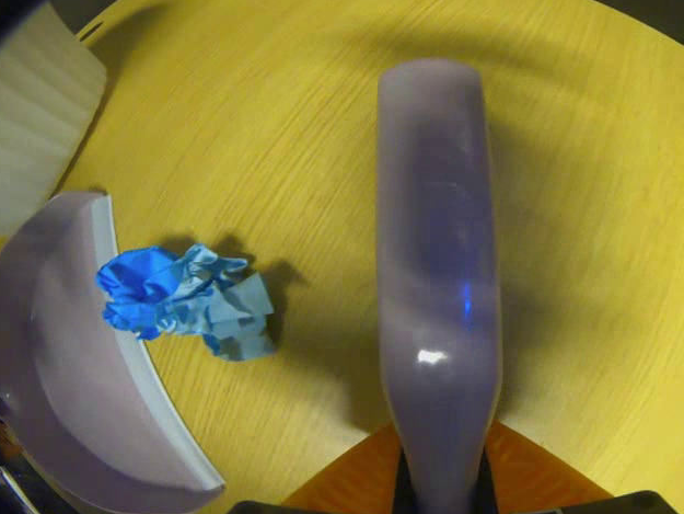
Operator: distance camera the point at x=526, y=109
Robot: 13.8cm from the camera.
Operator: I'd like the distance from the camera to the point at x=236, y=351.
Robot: Close to 14.6cm.
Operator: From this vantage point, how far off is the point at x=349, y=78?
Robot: Around 16.1cm.
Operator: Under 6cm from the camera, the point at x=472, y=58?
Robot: nope
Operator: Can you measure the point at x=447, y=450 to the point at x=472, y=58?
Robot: About 19.8cm.
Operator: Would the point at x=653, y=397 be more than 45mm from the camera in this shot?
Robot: yep
